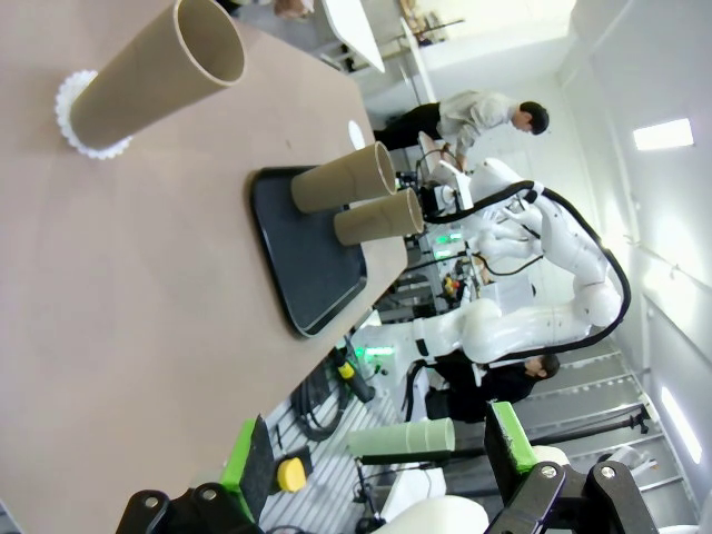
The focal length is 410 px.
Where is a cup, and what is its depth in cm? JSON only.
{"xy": [362, 175], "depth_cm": 59.3}
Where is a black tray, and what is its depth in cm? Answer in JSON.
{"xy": [317, 273], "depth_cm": 68.0}
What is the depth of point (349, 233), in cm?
76.2
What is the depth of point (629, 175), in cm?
324.4
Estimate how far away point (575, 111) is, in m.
4.209
